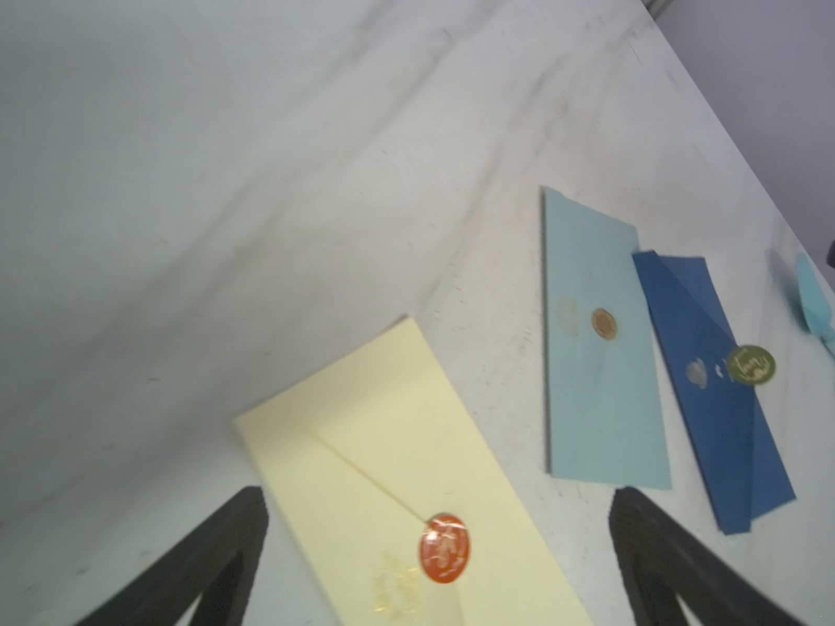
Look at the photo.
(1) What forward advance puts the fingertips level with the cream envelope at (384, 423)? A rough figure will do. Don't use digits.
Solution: nine centimetres
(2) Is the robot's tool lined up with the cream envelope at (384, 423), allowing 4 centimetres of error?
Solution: no
